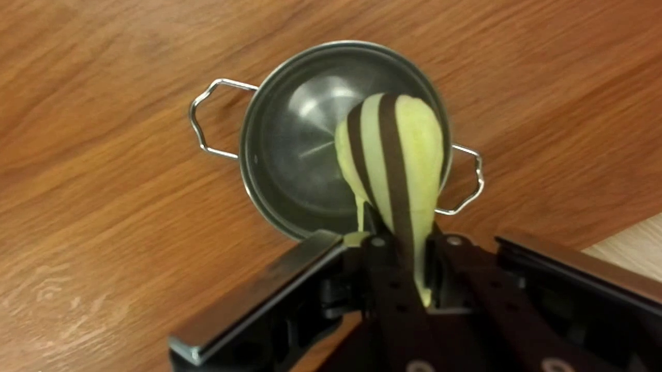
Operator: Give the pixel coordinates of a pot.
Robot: (285,170)
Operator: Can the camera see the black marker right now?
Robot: no
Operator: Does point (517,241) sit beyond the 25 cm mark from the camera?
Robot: no
